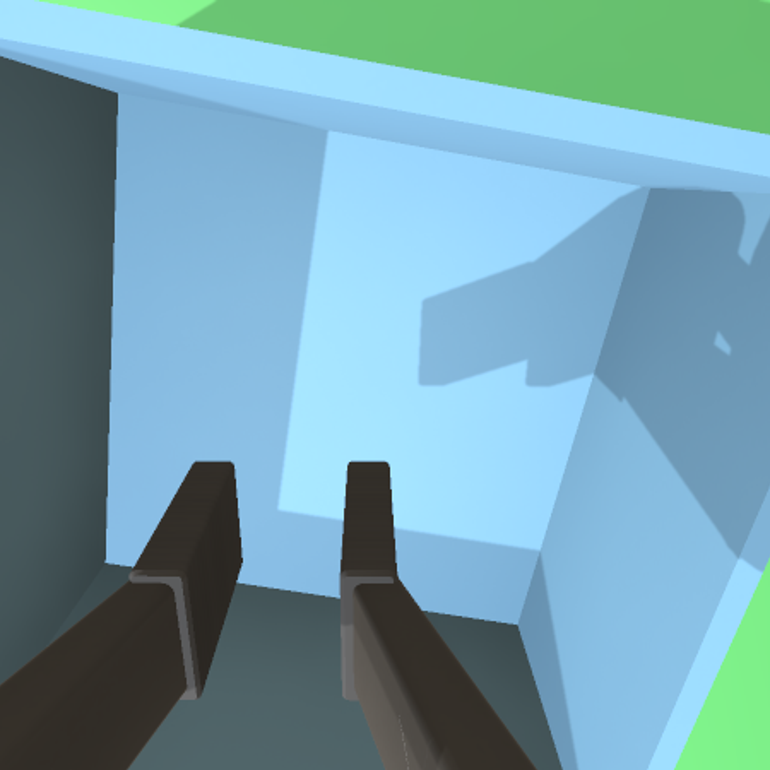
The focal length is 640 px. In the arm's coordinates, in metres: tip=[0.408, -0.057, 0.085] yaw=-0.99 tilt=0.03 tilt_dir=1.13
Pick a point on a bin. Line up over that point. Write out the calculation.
Bin: pixel (319, 334)
Spot straight below the gripper: (321, 403)
Gap right in the picture ≈ 0.000 m
Gap up in the picture ≈ 0.017 m
Picture right, in the arm's axes = (cos(yaw), sin(yaw)) = (cos(-0.99), sin(-0.99)) = (0.549, -0.836)
Picture up, in the arm's axes = (-sin(yaw), cos(yaw)) = (0.836, 0.549)
Move = gap right × picture right + gap up × picture up = 0.000 × (0.549, -0.836) + 0.017 × (0.836, 0.549) = (0.014, 0.009) m
New position = tip + move = (0.408, -0.057) + (0.014, 0.009) = (0.422, -0.048) m
Distance to move = √(0.014² + 0.009²) = 0.017 m
Lined up before moving (within 0.02 m)? 0.017 < 0.02, so yes
